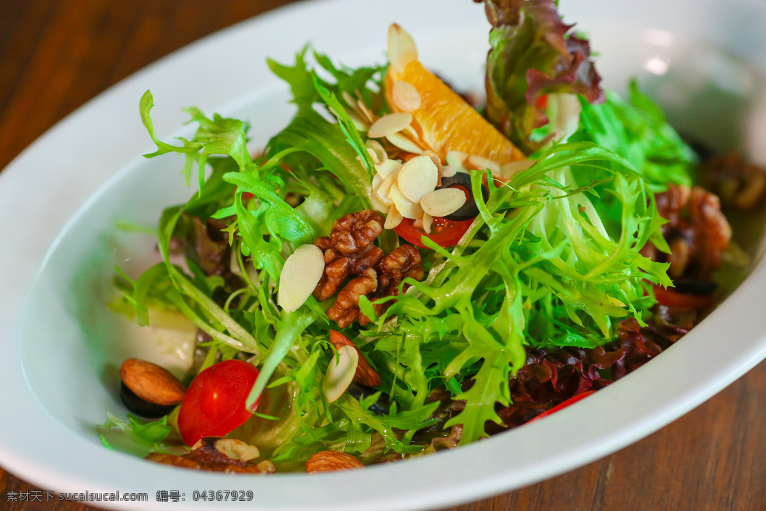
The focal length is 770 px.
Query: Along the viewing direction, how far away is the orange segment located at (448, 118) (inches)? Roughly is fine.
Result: 10 inches
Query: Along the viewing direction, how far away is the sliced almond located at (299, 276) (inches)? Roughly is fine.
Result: 9 inches
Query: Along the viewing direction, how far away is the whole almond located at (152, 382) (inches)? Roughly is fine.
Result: 9 inches
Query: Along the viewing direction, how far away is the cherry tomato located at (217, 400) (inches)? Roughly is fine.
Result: 9 inches
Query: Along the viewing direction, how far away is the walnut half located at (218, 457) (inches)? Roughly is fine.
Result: 9 inches
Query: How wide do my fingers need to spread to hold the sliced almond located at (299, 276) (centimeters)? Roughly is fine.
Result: 1 centimeter
